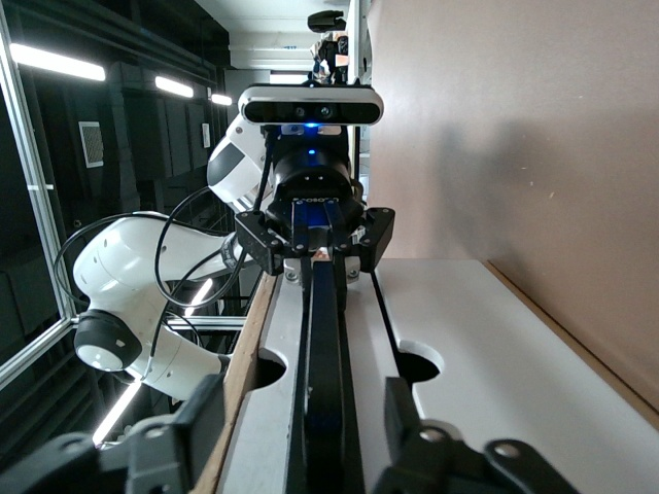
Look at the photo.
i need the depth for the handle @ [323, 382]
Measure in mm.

143 mm

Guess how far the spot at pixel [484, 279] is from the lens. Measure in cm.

31.6 cm

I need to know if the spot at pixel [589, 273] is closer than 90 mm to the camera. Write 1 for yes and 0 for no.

0

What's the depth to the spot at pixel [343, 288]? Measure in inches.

10.0 in

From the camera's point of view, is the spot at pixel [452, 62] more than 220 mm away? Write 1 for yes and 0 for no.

1

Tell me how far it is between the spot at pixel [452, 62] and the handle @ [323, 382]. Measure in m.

0.450 m

